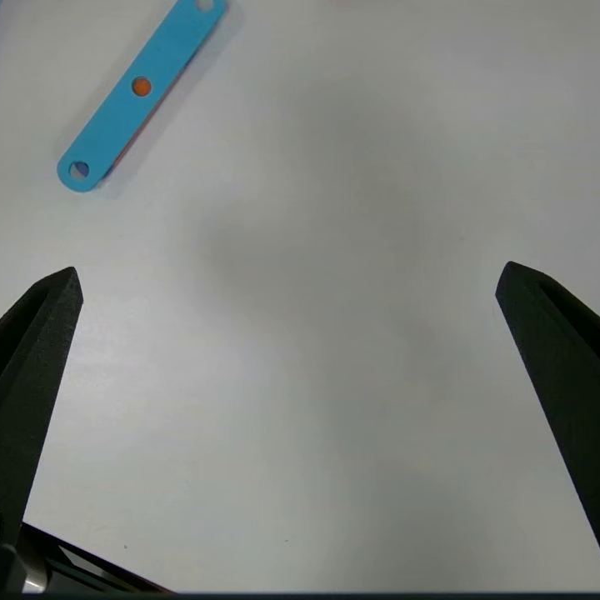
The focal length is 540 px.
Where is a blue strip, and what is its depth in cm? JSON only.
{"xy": [120, 117], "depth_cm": 25.9}
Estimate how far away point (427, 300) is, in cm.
29.4
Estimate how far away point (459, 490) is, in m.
0.305
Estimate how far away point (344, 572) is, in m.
0.303
